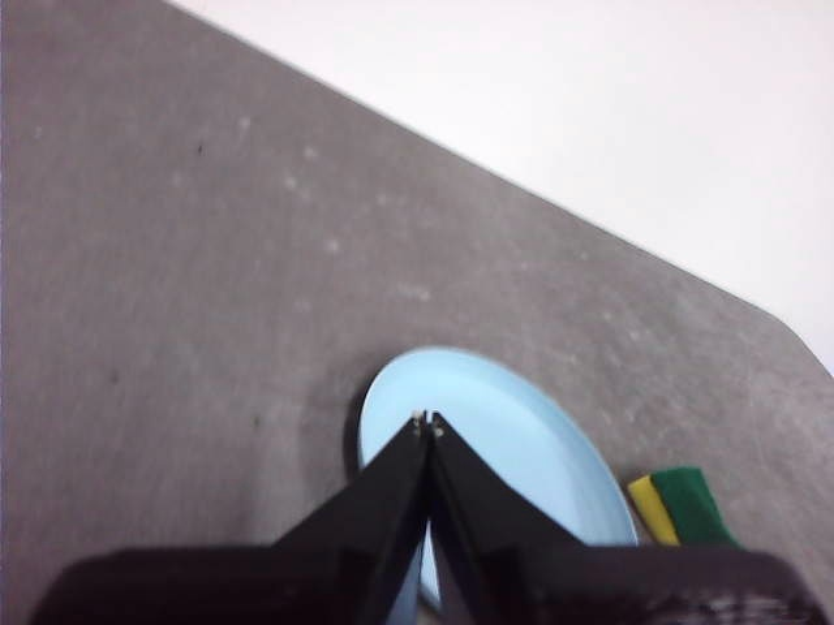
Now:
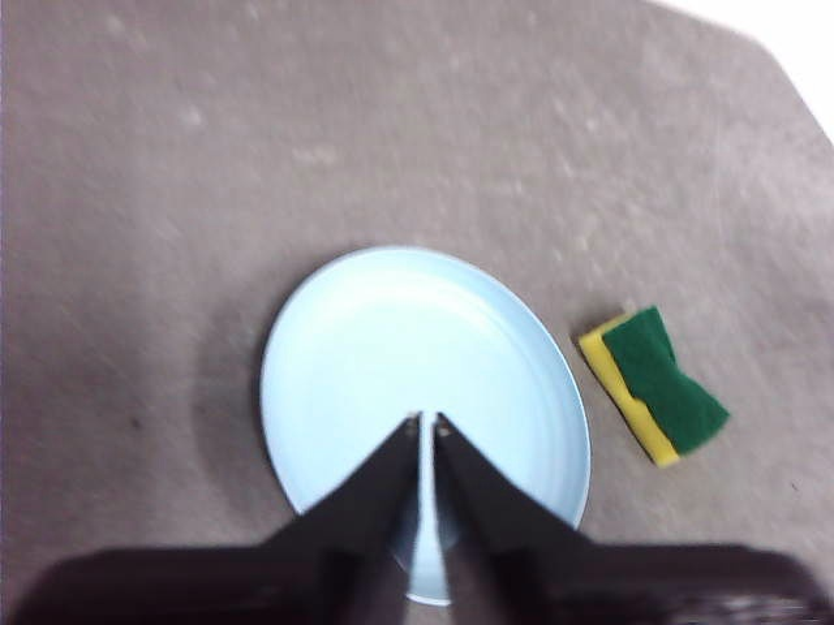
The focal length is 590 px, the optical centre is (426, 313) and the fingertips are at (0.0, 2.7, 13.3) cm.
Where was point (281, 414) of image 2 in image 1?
[369, 452]
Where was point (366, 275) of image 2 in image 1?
[442, 367]
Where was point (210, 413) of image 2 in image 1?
[313, 435]
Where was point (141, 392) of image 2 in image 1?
[264, 402]
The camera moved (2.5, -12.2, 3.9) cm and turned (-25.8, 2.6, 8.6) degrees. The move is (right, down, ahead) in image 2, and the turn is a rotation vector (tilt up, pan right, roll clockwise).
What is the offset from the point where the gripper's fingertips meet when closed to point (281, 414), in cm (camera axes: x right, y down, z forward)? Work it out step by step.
In image 1: (369, 452)
Lens distortion: small
With the camera's turn undone = (369, 452) rotated by (25.8, -2.6, -8.6) degrees = (343, 192)
Parallax in y = 192 - 414 = -222 px
Pixels from centre = 192 - 313 = -121 px
Depth = (focal length * move down - pixels from centre * move ahead) / parallax = (590 * (-12.2) - (-121) * 3.9) / (-222) = (-7198 - (-471.9)) / (-222) = -6726.1 / (-222) = 30.3 cm
Right of the camera = (x - centre x) * depth / focal length = (281 - 426) * 30.3 / 590 = -7.4 cm
Down from the camera = (y - centre y) * depth / focal length = (414 - 313) * 30.3 / 590 = 5.2 cm
From the fingertips = (right, down, depth) - fingertips = (-7.4, 5.2, 30.3) - (0.0, 2.7, 13.3) = (-7.4, 2.5, 17.0) cm
Between the fingers? no
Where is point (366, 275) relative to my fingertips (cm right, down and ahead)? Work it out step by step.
In image 1: (442, 367)
Lens distortion: small
With the camera's turn undone = (442, 367) rotated by (25.8, -2.6, -8.6) degrees = (402, 91)
Parallax in y = 91 - 275 = -184 px
Pixels from centre = 91 - 313 = -222 px
Depth = (focal length * move down - pixels from centre * move ahead) / parallax = (590 * (-12.2) - (-222) * 3.9) / (-184) = (-7198 - (-865.8)) / (-184) = -6332.2 / (-184) = 34.4 cm
Right of the camera = (x - centre x) * depth / focal length = (366 - 426) * 34.4 / 590 = -3.5 cm
Down from the camera = (y - centre y) * depth / focal length = (275 - 313) * 34.4 / 590 = -2.2 cm
From the fingertips = (right, down, depth) - fingertips = (-3.5, -2.2, 34.4) - (0.0, 2.7, 13.3) = (-3.5, -4.9, 21.1) cm
Between the fingers? no
